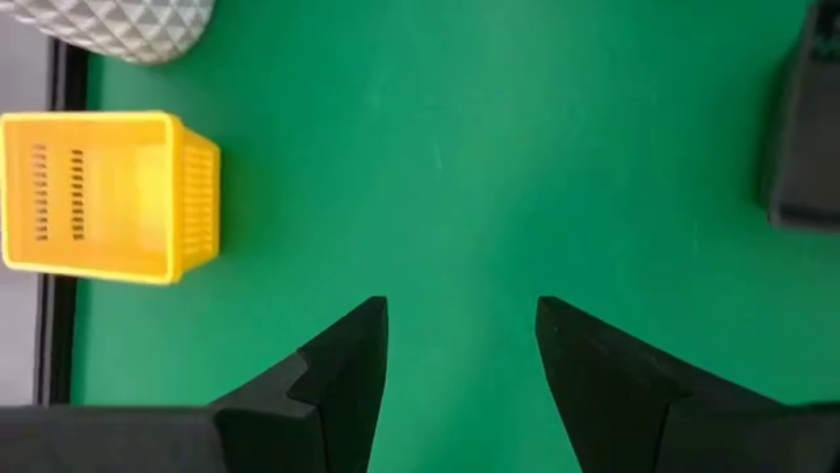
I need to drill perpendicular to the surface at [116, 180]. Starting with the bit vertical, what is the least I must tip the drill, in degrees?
6

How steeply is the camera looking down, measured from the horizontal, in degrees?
75

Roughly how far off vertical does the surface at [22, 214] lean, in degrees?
4

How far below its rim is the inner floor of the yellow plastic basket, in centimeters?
5.8

